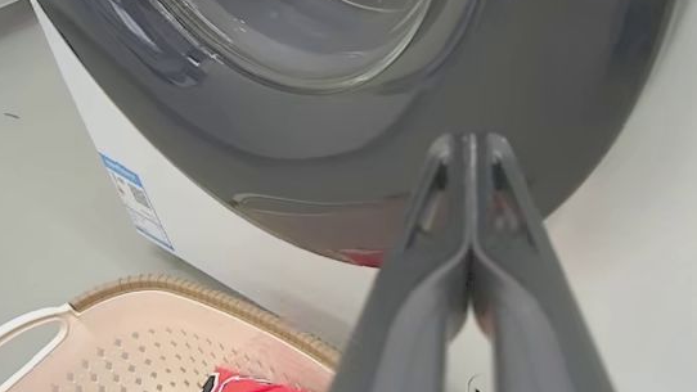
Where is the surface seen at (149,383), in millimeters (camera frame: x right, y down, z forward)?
(-164, 154, 564)

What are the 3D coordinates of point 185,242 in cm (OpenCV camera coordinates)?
(-16.2, 4.4, 66.7)

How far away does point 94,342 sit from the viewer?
529 mm

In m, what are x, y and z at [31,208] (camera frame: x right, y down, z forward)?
(-0.413, 0.014, 0.891)

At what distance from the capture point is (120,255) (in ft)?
2.599

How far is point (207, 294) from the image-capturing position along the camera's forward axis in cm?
48.1

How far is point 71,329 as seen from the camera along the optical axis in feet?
1.694

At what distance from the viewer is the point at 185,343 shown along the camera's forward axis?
53.5cm

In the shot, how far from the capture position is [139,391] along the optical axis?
1.847ft

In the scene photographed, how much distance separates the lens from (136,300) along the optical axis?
52.1 cm

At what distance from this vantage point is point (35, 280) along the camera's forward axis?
30.79 inches

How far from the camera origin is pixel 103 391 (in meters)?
0.545

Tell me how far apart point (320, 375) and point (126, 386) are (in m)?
0.204
